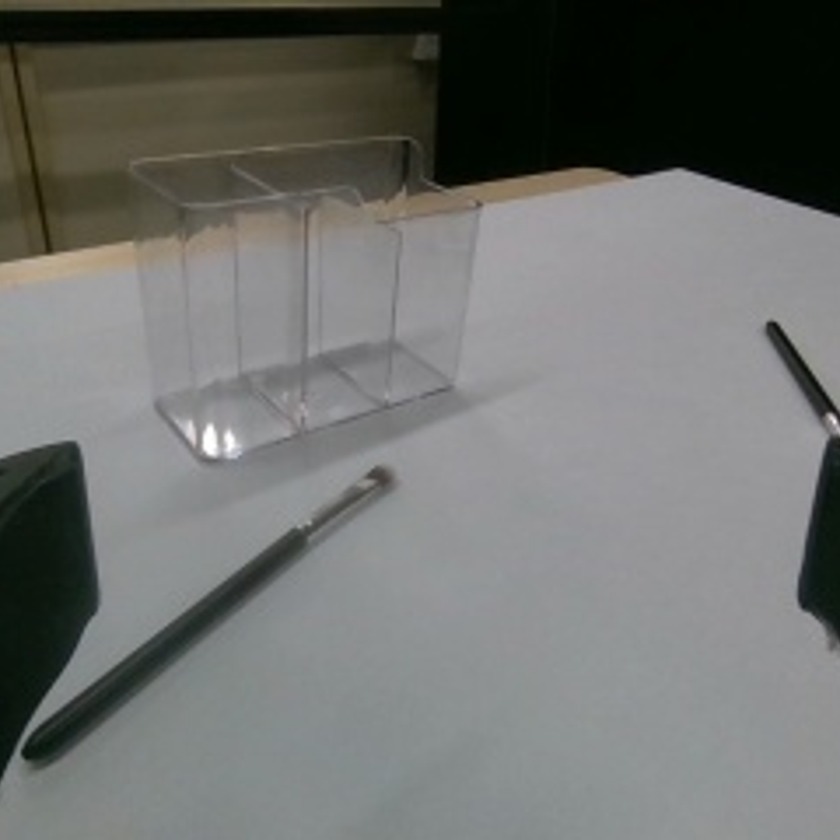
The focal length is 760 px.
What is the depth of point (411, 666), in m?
0.21
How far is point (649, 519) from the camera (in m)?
0.28
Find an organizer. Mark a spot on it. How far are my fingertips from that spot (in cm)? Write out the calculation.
Where the fingertips would meet: pixel (441, 463), depth ≈ 11.2 cm
Organizer: pixel (306, 246), depth ≈ 26.4 cm
Ahead = object depth − fingertip depth = 26.4 − 11.2 = 15.2 cm
Right of the fingertips ≈ -3.2 cm
Down from the fingertips ≈ -6.6 cm
Distance = √(ahead² + right² + down²) = √(15.2² + (-3.2)² + (-6.6)²) = 16.9 cm
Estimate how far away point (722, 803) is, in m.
0.18
